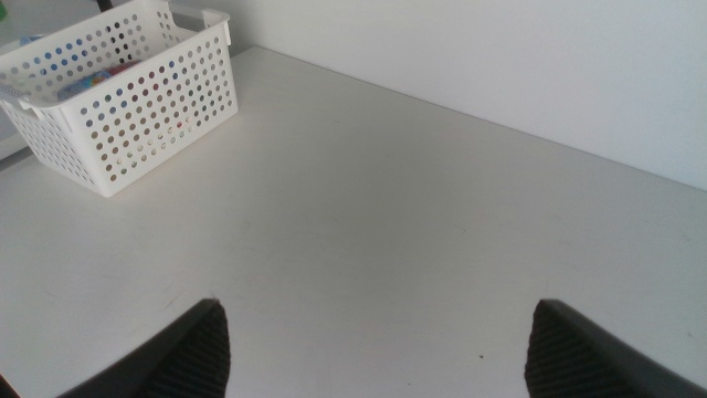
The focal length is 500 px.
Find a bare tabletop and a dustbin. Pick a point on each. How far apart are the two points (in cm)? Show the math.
Bare tabletop: pixel (375, 189), depth ≈ 60.9 cm
Dustbin: pixel (144, 122), depth ≈ 61.3 cm
Offset across the image ≈ 29.4 cm
Depth offset = 61.3 - 60.9 = 0.4 cm
Straight-line distance = sqrt(offset across the image^2 + depth offset^2) = sqrt(29.4^2 + 0.4^2) = 29.4 cm
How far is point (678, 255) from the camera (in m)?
0.50
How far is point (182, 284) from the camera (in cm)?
50.9
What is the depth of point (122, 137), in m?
0.59
